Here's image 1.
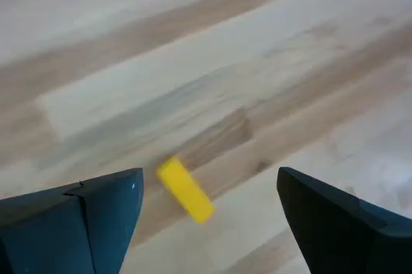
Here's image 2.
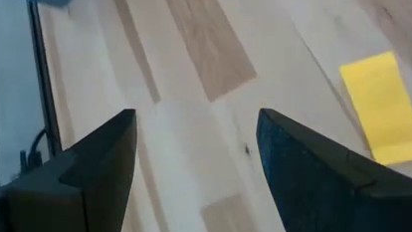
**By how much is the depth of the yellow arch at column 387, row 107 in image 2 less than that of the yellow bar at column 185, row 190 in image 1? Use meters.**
0.071

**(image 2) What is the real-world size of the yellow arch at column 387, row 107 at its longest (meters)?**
0.063

